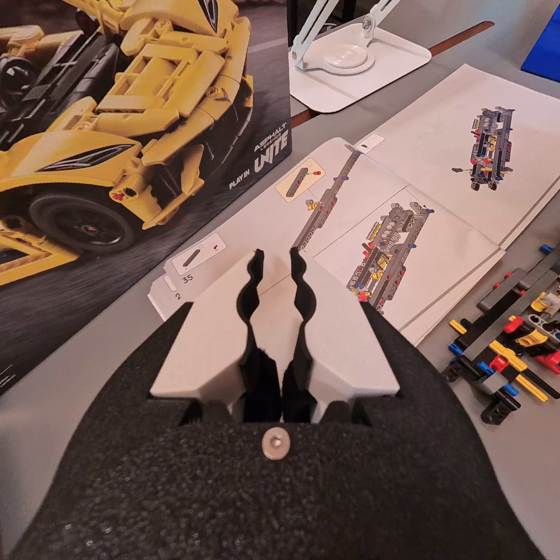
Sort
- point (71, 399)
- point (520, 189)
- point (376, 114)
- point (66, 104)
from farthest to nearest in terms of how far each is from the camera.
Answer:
point (376, 114) > point (520, 189) > point (71, 399) > point (66, 104)

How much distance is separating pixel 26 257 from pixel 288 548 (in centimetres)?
20.4

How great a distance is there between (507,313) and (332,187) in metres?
0.183

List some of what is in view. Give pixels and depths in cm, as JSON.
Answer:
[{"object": "open instruction booklet", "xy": [394, 212], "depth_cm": 22.4}]

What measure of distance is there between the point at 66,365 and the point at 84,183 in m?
0.154

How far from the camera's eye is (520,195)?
240 millimetres

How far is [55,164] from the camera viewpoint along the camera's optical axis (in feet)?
0.437

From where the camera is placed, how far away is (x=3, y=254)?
139 millimetres

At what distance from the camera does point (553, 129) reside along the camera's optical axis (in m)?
0.276

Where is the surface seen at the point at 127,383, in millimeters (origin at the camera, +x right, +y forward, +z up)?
(-42, 65, -29)

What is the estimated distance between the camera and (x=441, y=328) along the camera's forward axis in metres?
0.194

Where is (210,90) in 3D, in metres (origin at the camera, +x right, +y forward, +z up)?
(-0.051, 0.173, 0.140)

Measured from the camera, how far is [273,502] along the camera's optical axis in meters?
0.042

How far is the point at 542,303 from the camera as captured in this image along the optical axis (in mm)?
181

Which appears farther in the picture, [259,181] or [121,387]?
[259,181]

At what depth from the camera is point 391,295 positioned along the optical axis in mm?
201

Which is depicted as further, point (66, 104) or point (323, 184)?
point (323, 184)

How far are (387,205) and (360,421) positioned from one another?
21.3 centimetres
